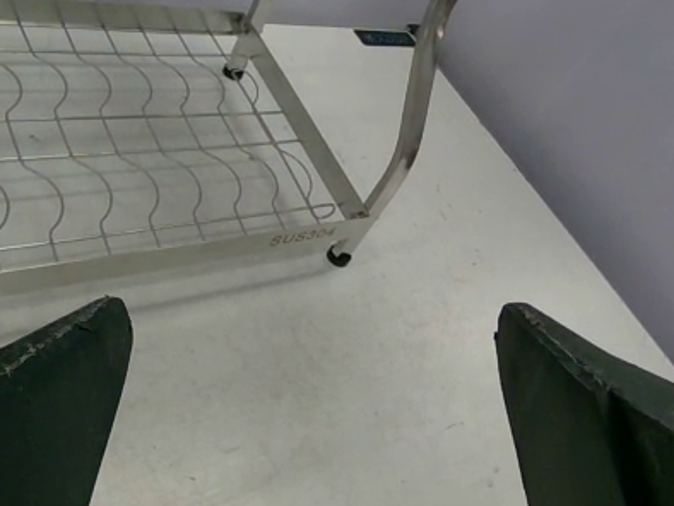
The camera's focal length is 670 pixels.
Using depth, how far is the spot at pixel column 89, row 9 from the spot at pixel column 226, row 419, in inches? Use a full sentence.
From the spot at pixel column 89, row 9 to the spot at pixel column 226, row 419 it is 16.0 inches.

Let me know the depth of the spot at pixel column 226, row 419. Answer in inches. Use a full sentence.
The estimated depth of the spot at pixel column 226, row 419 from the camera is 19.9 inches.

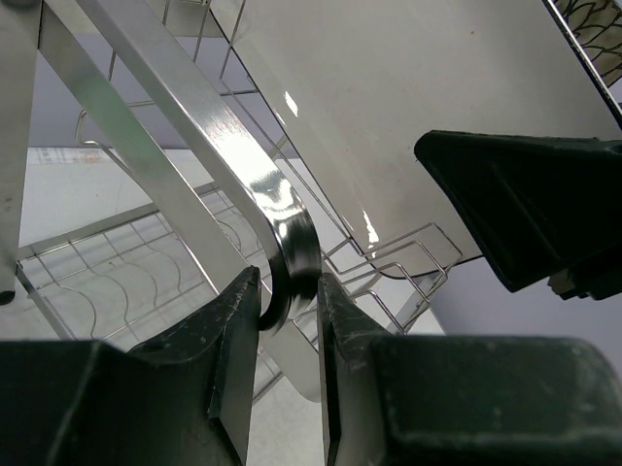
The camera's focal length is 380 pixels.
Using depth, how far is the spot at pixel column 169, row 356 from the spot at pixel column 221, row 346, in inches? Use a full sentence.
From the spot at pixel column 169, row 356 to the spot at pixel column 221, row 346 it is 0.5 inches.

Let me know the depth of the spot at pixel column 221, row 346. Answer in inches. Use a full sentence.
The estimated depth of the spot at pixel column 221, row 346 from the camera is 3.1 inches.

